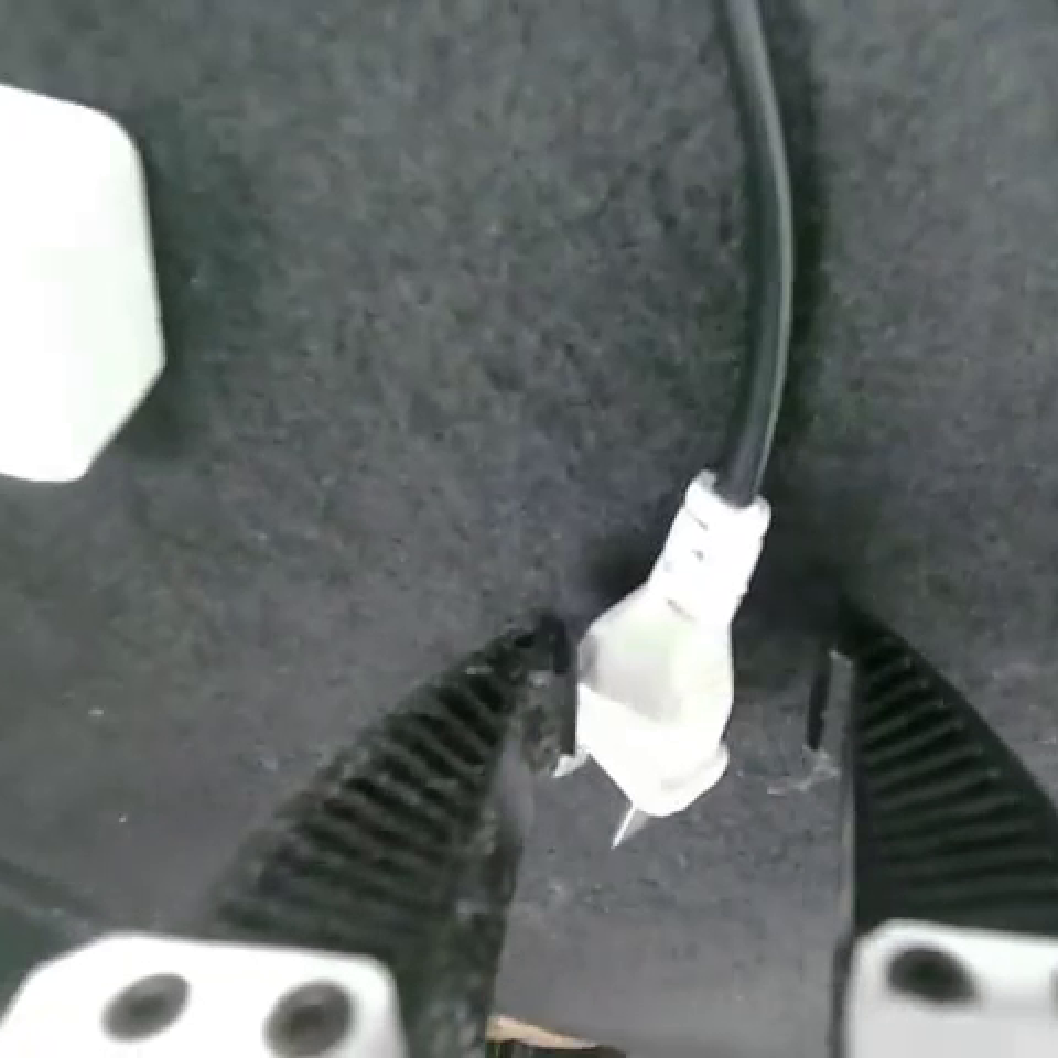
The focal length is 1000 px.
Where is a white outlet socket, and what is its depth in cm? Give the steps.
Pixel: (45, 274)
Edges: (60, 100), (60, 481)
Size in the image = 481 - 100 = 381 px
Physical size ≈ 3.5 cm
Depth = focal length * physical size / size in the image = 1000 * 3.5 / 381 = 9.2 cm
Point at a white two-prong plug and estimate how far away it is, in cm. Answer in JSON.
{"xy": [662, 673], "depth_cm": 11.9}
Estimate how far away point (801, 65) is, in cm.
8.2
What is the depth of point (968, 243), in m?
0.090
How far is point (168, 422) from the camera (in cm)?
11.4
